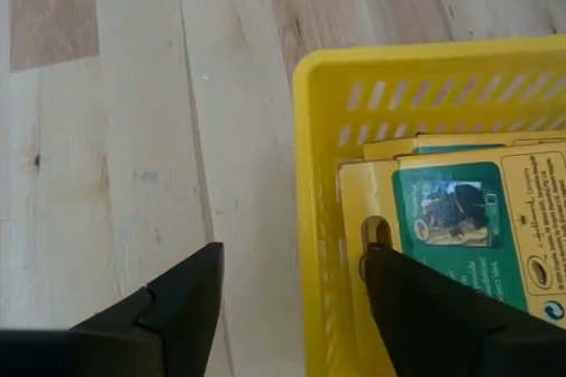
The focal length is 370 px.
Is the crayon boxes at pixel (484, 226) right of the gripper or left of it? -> right
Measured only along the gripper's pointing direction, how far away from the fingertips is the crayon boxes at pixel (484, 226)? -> 0.7 cm
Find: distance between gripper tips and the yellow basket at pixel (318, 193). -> 2.0 cm
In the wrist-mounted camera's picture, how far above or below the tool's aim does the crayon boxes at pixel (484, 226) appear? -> 0.6 cm up
